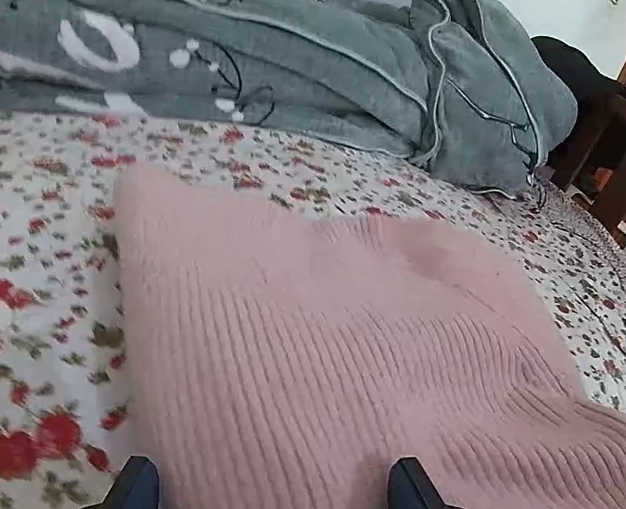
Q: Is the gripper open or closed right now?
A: The gripper is open, with its two tips well apart.
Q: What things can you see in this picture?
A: I can see a ribbed knit garment, a floral-patterned sheet, a bunched-up blanket, a dark object in the background and two gripper tips.
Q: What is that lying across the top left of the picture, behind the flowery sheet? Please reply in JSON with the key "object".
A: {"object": "grey blanket"}
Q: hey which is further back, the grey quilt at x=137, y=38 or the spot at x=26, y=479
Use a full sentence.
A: Between the grey quilt at x=137, y=38 and the spot at x=26, y=479, the more distant from the lens is the grey quilt at x=137, y=38.
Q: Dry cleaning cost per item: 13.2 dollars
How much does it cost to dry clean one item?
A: Dry cleaning one item costs 13.2 dollars.
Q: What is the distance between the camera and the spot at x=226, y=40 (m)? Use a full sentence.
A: Relative to the camera, the spot at x=226, y=40 sits at a depth of 0.463m.
